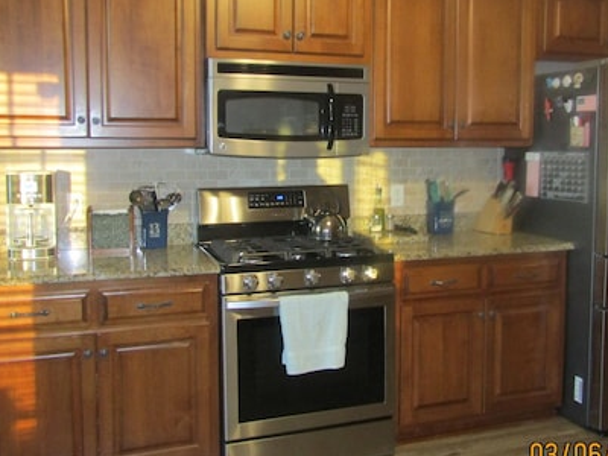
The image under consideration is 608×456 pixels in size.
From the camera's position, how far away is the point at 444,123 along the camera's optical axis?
338 centimetres

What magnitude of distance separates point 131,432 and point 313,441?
2.49 ft

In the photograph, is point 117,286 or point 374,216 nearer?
point 117,286

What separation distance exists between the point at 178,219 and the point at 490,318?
5.20 ft

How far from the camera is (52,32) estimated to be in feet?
9.18

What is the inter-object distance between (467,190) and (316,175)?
91 cm

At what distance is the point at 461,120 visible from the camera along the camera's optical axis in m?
3.40

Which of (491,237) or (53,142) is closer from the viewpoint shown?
(53,142)

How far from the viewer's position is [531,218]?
11.9 ft

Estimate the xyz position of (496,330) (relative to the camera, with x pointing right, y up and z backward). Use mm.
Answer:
(935, -496, -3294)

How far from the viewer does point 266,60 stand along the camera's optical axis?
2.98 metres

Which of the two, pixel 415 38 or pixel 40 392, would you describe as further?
pixel 415 38

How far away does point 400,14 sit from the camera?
127 inches

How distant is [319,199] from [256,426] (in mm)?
1176

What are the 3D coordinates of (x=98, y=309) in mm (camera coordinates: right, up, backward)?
(-794, -312, -2704)

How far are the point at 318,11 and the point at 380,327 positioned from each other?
145cm

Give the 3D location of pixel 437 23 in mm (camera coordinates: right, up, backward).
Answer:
(659, 1012, -3295)

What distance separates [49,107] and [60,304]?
82 cm

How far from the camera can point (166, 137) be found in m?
2.98

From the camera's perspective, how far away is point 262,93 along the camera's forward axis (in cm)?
298

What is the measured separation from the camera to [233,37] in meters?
2.92
